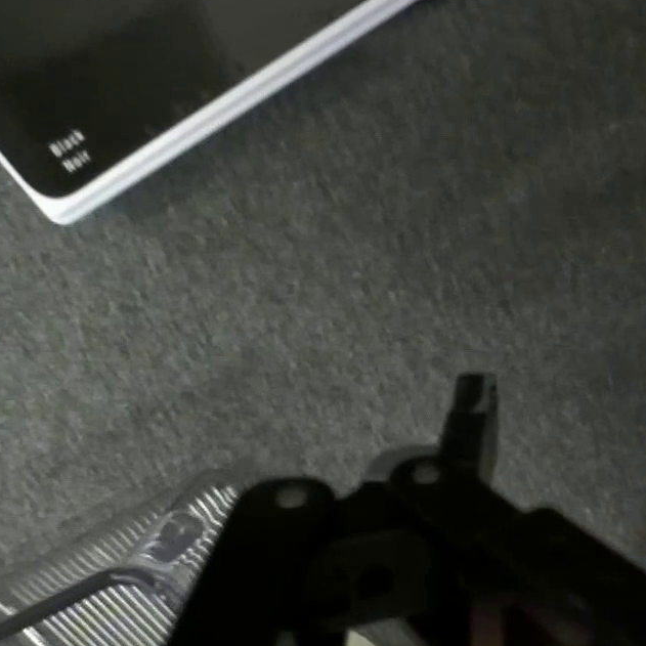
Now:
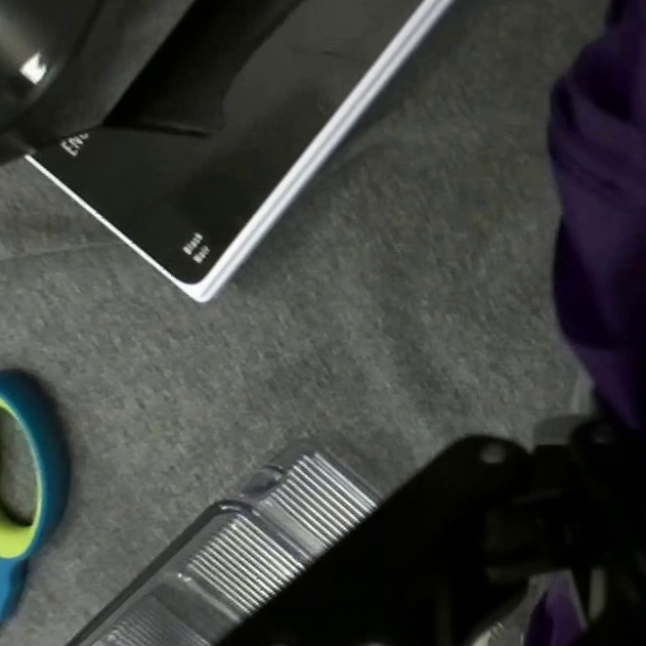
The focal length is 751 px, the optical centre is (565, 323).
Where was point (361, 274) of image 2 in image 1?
[277, 222]
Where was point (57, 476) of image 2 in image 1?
out of view
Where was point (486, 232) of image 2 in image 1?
[457, 196]
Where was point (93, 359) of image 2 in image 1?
out of view
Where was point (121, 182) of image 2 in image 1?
out of view
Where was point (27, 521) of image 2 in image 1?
out of view
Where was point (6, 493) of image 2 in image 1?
out of view
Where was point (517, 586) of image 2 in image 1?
on the gripper
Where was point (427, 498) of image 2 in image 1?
on the gripper
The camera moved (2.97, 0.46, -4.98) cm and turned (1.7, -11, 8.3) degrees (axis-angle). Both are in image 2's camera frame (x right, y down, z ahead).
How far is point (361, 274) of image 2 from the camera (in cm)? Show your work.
Same point in image 1: (277, 222)
Lens distortion: small
Corrected for the turn = (277, 222) rotated by (-1.7, 11, -8.3) degrees = (424, 279)
Parallax in x = 424 - 361 = 63 px
Pixels from centre = 424 - 565 = -141 px
Depth = (focal length * move right - pixels from centre * move ahead) / parallax = (751 * 2.97 - (-141) * (-4.98)) / 63 = (2230.47 - 702.18) / 63 = 1528.29 / 63 = 24.3 cm
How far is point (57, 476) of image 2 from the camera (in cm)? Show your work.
Same point in image 1: out of view, so can't triangulate
Depth by eye: about 28.7 cm
